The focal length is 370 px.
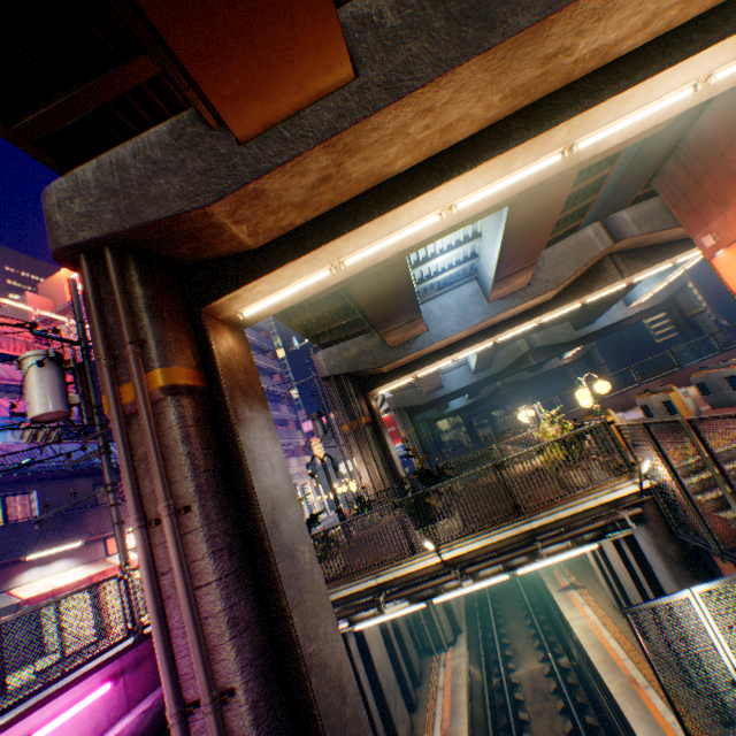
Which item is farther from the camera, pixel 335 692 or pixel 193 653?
pixel 335 692

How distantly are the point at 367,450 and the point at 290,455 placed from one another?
1018 inches

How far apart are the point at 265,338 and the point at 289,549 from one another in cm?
4193

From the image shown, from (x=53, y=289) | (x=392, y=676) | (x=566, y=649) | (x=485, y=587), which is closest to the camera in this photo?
(x=392, y=676)

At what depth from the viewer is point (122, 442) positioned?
5.84 meters

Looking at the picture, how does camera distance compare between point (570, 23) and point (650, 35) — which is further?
point (650, 35)

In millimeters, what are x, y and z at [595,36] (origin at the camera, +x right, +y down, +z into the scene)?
(3515, -5135, 5695)

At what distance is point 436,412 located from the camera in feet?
214

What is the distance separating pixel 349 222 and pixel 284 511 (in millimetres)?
5582

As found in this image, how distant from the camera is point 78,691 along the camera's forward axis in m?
5.43

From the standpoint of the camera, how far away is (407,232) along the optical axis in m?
7.39

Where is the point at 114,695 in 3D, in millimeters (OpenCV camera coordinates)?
(-4019, 5185, 5832)

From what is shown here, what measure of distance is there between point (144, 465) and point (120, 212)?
14.3 feet

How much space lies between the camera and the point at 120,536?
326 inches

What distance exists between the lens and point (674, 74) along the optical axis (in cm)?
621

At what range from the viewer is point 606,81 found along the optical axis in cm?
625

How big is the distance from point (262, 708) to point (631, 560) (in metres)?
9.69

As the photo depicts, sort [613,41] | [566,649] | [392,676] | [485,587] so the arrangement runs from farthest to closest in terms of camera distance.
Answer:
[485,587] → [566,649] → [392,676] → [613,41]

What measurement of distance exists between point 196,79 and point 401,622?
18.7 metres

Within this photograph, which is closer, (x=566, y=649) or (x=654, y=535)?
(x=654, y=535)

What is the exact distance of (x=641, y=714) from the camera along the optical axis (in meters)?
9.71

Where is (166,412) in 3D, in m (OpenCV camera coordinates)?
(-3.38, 0.74, 6.16)

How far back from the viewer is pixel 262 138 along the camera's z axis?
5926 mm
